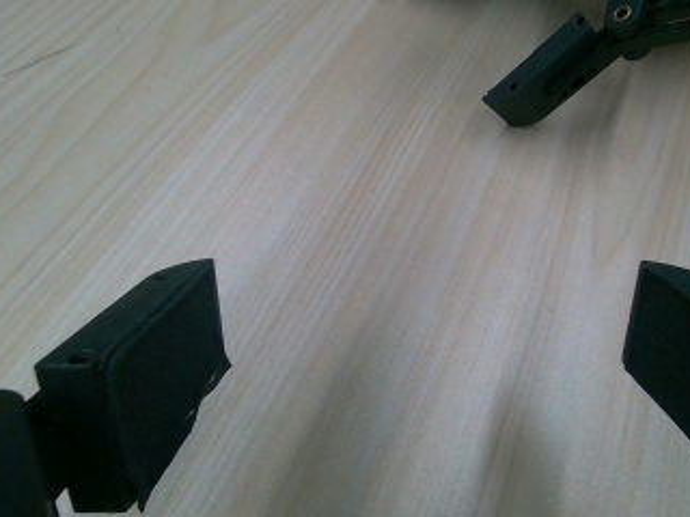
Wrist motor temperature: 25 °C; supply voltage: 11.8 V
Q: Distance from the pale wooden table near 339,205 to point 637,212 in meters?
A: 0.104
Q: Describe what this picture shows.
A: Two black gripper jaws sit at the left and right edges above a pale wood-grain surface, with another black mechanical part at the top right.
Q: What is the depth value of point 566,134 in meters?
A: 0.175
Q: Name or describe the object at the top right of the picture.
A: A black jointed mechanical part, perhaps another gripper's finger
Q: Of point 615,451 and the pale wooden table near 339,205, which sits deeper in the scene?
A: pale wooden table near 339,205
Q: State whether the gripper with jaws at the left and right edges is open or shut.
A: Open
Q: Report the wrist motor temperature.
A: 25 °C
